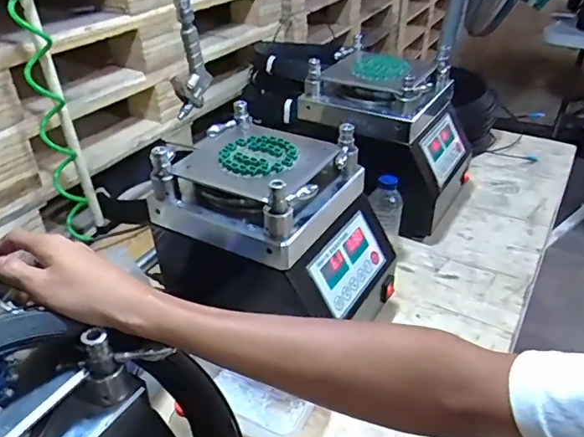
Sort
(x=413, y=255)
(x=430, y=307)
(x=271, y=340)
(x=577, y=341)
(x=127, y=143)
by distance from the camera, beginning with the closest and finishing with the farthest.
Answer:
1. (x=271, y=340)
2. (x=430, y=307)
3. (x=413, y=255)
4. (x=127, y=143)
5. (x=577, y=341)

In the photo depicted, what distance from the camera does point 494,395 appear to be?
35.3 cm

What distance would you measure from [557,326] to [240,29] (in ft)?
5.057

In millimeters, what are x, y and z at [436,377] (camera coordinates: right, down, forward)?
(106, 117, 376)

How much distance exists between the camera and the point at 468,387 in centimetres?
36.4

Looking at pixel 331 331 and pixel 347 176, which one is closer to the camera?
pixel 331 331

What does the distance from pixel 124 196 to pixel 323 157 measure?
58.3 cm

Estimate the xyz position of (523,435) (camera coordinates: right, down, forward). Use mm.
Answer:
(149, 140, 331)

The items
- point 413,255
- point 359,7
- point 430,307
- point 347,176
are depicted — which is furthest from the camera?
point 359,7

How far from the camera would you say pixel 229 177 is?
0.650 m

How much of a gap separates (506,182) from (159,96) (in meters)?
0.833

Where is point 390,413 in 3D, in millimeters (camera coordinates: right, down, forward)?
(75, 148, 389)

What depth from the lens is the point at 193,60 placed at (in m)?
0.771

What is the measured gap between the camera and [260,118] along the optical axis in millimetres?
1369

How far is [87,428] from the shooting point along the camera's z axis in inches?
15.51

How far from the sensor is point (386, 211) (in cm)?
89.7

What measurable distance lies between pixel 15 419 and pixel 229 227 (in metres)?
0.328

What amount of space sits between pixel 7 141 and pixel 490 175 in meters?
1.026

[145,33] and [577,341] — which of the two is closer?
[145,33]

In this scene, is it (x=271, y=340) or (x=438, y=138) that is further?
(x=438, y=138)

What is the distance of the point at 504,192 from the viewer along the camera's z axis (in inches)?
47.04

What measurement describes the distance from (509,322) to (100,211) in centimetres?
78.6

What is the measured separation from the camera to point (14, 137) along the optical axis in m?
0.934
